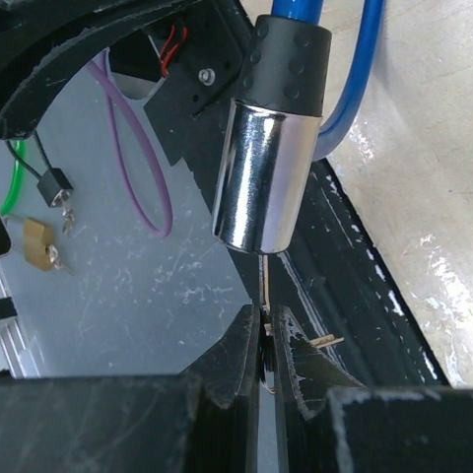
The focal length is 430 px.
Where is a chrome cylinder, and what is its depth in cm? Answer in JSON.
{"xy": [270, 137], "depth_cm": 10.7}
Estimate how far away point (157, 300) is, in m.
0.421
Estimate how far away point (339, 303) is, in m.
0.310
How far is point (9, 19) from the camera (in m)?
0.096
